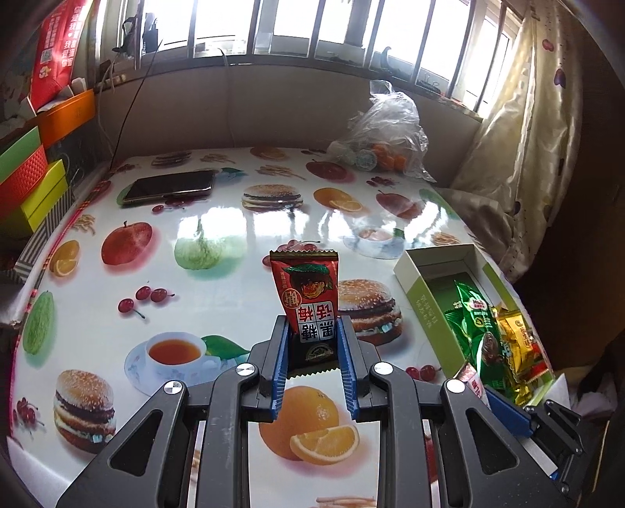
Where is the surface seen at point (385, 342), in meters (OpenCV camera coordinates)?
(0.074, 0.079, 0.222)

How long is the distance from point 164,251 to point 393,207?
364 millimetres

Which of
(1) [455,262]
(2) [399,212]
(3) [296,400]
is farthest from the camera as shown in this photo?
(2) [399,212]

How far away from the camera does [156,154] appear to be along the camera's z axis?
1.434ft

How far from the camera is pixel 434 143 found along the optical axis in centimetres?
59.4

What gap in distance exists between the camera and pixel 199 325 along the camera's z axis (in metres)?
0.204

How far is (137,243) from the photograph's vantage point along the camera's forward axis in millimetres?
255

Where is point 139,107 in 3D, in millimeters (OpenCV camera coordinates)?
(-393, -356, 358)

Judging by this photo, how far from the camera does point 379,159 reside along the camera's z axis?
18.78 inches

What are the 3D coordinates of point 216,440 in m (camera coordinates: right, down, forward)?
(-0.024, 0.046, 0.046)

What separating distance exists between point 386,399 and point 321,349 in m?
0.052

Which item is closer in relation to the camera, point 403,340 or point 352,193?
point 403,340

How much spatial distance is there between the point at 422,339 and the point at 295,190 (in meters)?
0.293

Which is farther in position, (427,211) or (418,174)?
(418,174)

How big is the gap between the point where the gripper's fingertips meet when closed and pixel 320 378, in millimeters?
88

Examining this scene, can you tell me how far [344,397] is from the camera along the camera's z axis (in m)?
0.181

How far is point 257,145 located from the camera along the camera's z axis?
0.503 metres

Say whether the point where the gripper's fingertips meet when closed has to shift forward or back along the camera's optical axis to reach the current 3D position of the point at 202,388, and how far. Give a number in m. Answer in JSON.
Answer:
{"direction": "back", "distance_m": 0.060}

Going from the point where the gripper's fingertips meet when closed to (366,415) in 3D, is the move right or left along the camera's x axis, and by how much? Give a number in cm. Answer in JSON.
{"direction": "right", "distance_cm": 1.8}

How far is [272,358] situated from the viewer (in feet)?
0.283

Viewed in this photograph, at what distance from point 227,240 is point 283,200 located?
11.8cm

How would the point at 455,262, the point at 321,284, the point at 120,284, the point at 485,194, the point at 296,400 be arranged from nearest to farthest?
the point at 321,284 < the point at 296,400 < the point at 120,284 < the point at 455,262 < the point at 485,194

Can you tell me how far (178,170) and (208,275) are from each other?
276 millimetres

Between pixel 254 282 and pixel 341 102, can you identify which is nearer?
pixel 254 282

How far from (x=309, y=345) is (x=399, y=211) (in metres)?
0.345

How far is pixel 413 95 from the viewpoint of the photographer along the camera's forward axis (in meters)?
0.491

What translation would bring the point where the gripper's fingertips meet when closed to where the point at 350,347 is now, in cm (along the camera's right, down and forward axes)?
(1.6, 0.0, -3.8)
